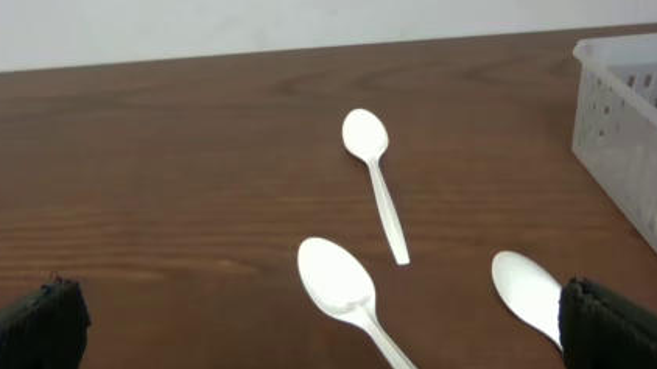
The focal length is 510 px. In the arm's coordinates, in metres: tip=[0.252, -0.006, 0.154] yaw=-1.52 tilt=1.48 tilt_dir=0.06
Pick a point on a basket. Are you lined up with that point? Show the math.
Basket: at (649, 109)
Spot straight below the gripper: below the image
Offset right in the image ≈ 0.190 m
Offset up in the image ≈ 0.191 m
Image right, in the arm's axes = (cos(yaw), sin(yaw)) = (cos(-1.52), sin(-1.52)) = (0.051, -0.999)
Image up, in the arm's axes = (-sin(yaw), cos(yaw)) = (0.999, 0.051)
Move = offset right × image right + offset up × image up = 0.190 × (0.051, -0.999) + 0.191 × (0.999, 0.051) = (0.200, -0.180) m
New position = tip + move = (0.252, -0.006) + (0.200, -0.180) = (0.452, -0.186) m
Length of the move = √(0.200² + (-0.180)²) = 0.269 m
Lined up (within 0.02 m)? 0.269 ≥ 0.02, so no
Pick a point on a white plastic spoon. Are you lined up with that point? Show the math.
White plastic spoon: at (528, 290)
Spot straight below the gripper: below the image
Offset right in the image ≈ 0.113 m
Offset up in the image ≈ 0.133 m
Image right, in the arm's axes = (cos(yaw), sin(yaw)) = (cos(-1.52), sin(-1.52)) = (0.051, -0.999)
Image up, in the arm's axes = (-sin(yaw), cos(yaw)) = (0.999, 0.051)
Move = offset right × image right + offset up × image up = 0.113 × (0.051, -0.999) + 0.133 × (0.999, 0.051) = (0.139, -0.106) m
New position = tip + move = (0.252, -0.006) + (0.139, -0.106) = (0.391, -0.112) m
Length of the move = √(0.139² + (-0.106)²) = 0.175 m
Lined up (within 0.02 m)? 0.175 ≥ 0.02, so no
